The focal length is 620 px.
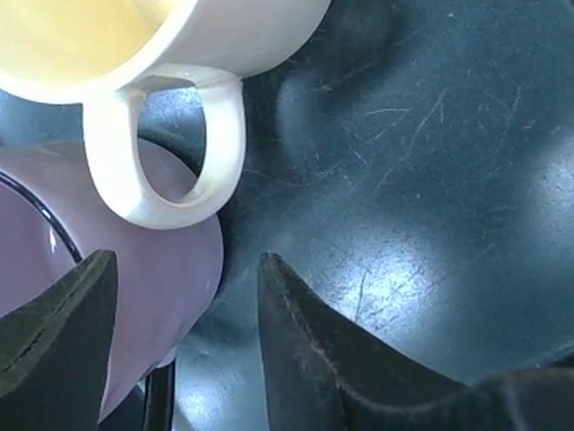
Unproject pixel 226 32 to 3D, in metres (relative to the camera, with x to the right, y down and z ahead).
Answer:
(-0.014, -0.041, 0.137)

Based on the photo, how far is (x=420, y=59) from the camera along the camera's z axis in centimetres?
19.3

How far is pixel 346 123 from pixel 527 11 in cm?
6.2

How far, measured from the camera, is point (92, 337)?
118mm

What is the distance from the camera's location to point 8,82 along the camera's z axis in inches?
5.09

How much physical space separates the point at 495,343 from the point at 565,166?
0.060m

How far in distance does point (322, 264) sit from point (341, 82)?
63mm

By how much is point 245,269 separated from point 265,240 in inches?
0.56

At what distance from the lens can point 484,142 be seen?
19.4 cm

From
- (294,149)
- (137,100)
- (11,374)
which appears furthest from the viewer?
(294,149)

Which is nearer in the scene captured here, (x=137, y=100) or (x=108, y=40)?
(x=137, y=100)

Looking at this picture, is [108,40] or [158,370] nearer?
[108,40]

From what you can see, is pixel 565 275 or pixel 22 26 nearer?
pixel 22 26

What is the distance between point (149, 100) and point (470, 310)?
0.441ft

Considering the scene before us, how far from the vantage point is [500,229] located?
0.654 feet

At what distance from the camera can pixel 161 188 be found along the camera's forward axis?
18.4 cm

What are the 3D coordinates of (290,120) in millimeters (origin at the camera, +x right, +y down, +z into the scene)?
(1, -33, 211)

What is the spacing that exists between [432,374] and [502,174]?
0.414 ft

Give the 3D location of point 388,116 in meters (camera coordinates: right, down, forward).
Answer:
(0.032, -0.032, 0.201)

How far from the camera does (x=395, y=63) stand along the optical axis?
0.196 m

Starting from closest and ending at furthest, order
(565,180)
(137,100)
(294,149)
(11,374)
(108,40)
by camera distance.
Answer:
1. (11,374)
2. (137,100)
3. (108,40)
4. (565,180)
5. (294,149)

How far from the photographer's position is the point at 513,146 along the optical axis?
19.2 centimetres

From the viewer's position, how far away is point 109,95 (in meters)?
0.134
